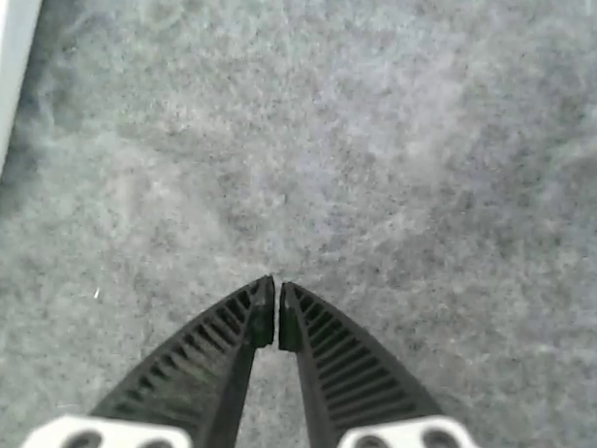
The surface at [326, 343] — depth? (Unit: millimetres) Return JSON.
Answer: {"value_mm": 105}
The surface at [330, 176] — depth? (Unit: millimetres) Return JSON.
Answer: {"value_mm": 162}
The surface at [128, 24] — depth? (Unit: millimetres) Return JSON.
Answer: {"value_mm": 172}
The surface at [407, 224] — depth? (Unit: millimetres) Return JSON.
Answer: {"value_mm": 158}
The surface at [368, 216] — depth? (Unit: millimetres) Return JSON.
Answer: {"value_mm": 159}
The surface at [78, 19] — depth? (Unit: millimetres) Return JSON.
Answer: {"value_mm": 172}
